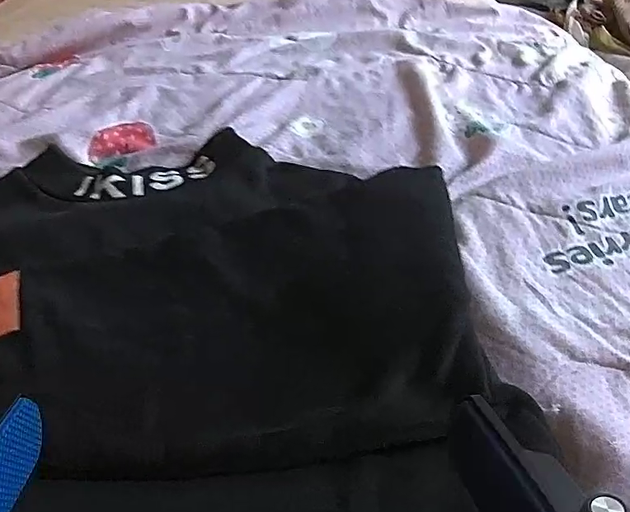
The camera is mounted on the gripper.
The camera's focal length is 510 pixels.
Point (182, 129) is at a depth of 15.4 inches.
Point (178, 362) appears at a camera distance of 8.4 inches.
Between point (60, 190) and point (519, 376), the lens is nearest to point (519, 376).
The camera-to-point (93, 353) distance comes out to 8.4 inches.
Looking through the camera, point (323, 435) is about 7.3 inches away.
